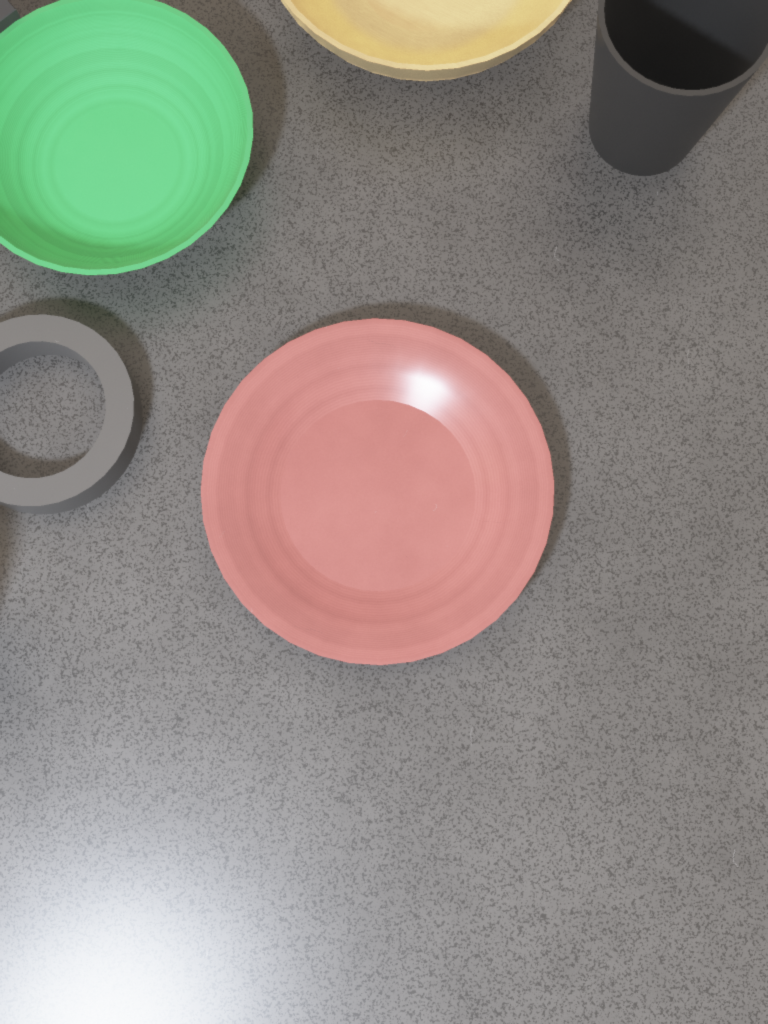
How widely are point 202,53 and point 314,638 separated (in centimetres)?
33.3

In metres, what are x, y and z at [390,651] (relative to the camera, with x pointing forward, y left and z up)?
(0.644, -0.003, -0.072)

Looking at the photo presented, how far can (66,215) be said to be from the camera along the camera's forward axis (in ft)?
2.319

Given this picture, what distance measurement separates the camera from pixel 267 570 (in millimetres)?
660

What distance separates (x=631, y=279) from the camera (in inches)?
27.67

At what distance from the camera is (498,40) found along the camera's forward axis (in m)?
0.714

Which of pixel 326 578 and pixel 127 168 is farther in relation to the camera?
pixel 127 168

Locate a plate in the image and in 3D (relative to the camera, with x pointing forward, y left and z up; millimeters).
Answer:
[377, 491], at (677, 4, 11)

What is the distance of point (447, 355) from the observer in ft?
2.216

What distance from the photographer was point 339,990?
0.634 meters

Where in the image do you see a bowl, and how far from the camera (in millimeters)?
(116,134), 716 millimeters

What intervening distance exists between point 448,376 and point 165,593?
0.636 feet

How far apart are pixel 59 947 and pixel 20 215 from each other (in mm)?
395

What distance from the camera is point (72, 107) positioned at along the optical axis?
28.29 inches

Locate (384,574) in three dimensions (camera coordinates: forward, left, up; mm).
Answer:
(669, 0, -34)

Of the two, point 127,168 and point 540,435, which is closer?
point 540,435

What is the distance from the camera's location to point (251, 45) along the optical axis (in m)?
0.730

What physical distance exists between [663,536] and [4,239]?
389 millimetres
